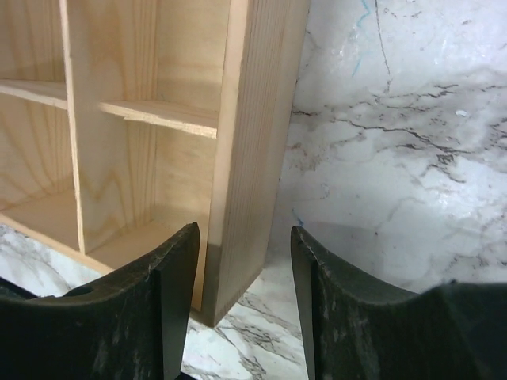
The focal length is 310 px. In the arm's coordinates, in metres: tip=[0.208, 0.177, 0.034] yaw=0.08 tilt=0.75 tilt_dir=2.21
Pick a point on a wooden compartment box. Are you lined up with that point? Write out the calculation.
Wooden compartment box: pixel (145, 108)
Spot straight below the gripper: (243, 232)
Error right in the image ~ -0.039 m
Error up in the image ~ 0.058 m
Image right, in the arm's axes = (cos(yaw), sin(yaw)) = (cos(0.08), sin(0.08)) = (0.997, 0.080)
Image up, in the arm's axes = (-sin(yaw), cos(yaw)) = (-0.080, 0.997)
Move = error right * image right + error up * image up = -0.039 * (0.997, 0.080) + 0.058 * (-0.080, 0.997) = (-0.044, 0.055) m
Target = tip + move = (0.208, 0.177) + (-0.044, 0.055) = (0.164, 0.232) m
Length of the move = sqrt((-0.044)**2 + 0.055**2) = 0.070 m
Lined up (within 0.02 m)? 0.070 >= 0.02, so no
